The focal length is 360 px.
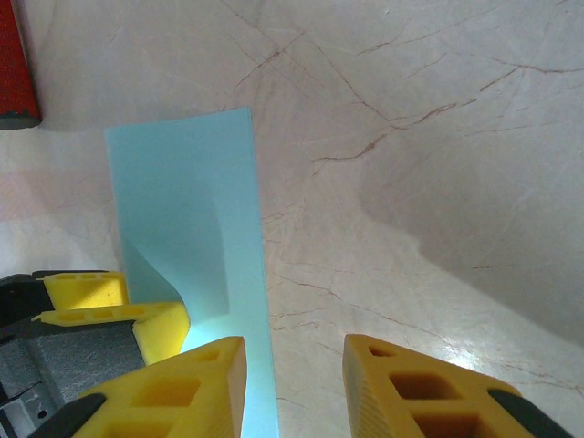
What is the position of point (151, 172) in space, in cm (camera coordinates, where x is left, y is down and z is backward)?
(7.5, -2.7, -19.7)

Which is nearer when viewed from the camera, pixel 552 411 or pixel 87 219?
pixel 552 411

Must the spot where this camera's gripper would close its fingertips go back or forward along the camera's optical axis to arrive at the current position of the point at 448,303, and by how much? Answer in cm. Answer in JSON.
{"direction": "forward", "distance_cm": 2.0}

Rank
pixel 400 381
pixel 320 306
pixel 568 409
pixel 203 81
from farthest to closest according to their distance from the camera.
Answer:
pixel 203 81 → pixel 320 306 → pixel 568 409 → pixel 400 381

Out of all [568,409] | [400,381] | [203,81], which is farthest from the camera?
[203,81]

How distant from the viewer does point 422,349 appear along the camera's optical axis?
12.1cm

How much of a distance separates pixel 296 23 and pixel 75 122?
0.195 m

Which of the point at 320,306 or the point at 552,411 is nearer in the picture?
the point at 552,411

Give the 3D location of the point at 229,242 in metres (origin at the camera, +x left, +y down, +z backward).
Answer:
(0.027, 0.010, -0.168)

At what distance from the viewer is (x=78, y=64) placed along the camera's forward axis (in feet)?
0.772

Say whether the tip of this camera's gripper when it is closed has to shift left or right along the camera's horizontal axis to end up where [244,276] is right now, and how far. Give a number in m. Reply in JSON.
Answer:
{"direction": "left", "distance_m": 0.022}

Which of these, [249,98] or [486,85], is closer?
[486,85]

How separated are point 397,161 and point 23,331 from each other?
0.490 feet

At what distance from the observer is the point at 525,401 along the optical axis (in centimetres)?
6.0

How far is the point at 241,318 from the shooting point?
171mm

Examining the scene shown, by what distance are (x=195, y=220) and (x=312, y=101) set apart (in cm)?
8.5

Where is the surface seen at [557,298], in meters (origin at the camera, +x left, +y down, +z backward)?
(-0.072, 0.021, -0.095)

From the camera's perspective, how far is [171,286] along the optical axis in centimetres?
19.5

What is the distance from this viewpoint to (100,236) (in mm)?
253

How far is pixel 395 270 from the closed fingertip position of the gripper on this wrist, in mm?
49

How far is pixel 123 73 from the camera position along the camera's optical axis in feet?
0.673

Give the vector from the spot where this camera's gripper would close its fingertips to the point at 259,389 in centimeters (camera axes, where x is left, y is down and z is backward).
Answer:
(1.5, 4.6, -7.9)

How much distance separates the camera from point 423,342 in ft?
0.393

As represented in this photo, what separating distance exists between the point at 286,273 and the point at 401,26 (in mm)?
99

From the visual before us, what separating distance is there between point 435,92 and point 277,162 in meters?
0.064

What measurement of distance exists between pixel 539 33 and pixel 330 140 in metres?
0.065

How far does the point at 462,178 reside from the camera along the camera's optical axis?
105mm
